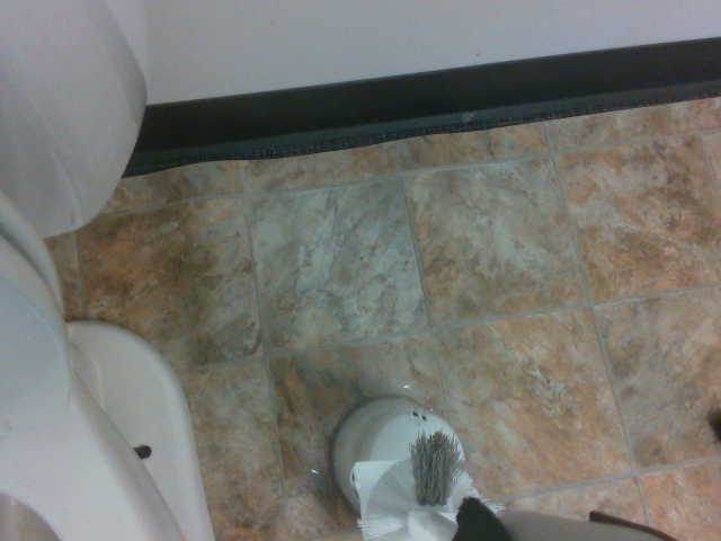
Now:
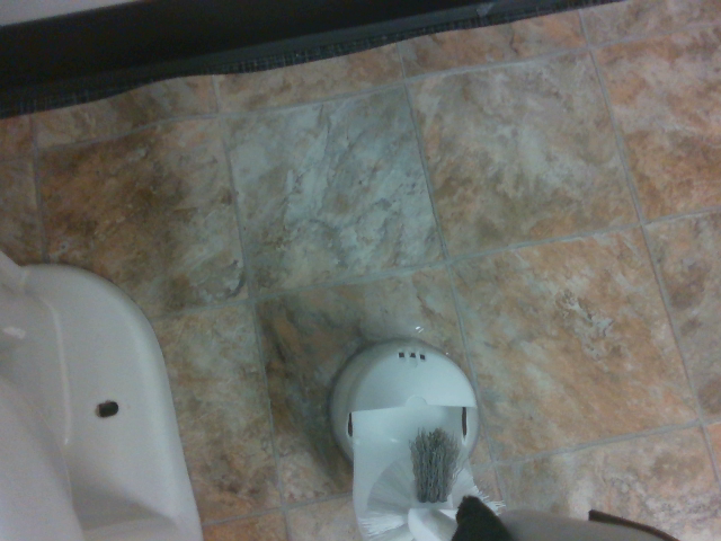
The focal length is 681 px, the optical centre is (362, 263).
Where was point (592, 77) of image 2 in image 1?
[554, 179]
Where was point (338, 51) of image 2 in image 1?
[345, 145]
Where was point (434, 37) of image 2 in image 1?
[425, 138]
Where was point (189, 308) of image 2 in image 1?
[212, 363]
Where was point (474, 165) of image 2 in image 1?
[457, 248]
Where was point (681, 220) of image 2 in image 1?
[622, 303]
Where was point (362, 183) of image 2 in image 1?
[363, 259]
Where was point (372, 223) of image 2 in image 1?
[370, 294]
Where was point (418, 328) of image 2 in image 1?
[407, 387]
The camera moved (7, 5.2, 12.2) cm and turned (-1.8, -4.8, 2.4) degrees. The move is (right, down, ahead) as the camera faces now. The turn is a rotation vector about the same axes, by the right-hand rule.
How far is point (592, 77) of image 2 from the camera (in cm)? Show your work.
Match in image 1: (554, 179)
Lens distortion: small
Without the rotation = (554, 179) rotated by (1.8, 4.8, -2.4) degrees = (614, 145)
Disparity in y = 145 - 77 = 68 px
Pixels from centre = 145 - 263 = -118 px
Depth = (focal length · move down - pixels from centre · move ahead) / disparity = (681 · 5.2 - (-118) · 12.2) / 68 = (3541.2 - (-1439.6)) / 68 = 4980.8 / 68 = 73.2 cm
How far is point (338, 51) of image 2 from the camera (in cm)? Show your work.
Match in image 1: (345, 145)
Lens distortion: small
Without the rotation = (345, 145) rotated by (1.8, 4.8, -2.4) degrees = (397, 122)
Disparity in y = 122 - 51 = 71 px
Pixels from centre = 122 - 263 = -141 px
Depth = (focal length · move down - pixels from centre · move ahead) / disparity = (681 · 5.2 - (-141) · 12.2) / 71 = (3541.2 - (-1720.2)) / 71 = 5261.4 / 71 = 74.1 cm
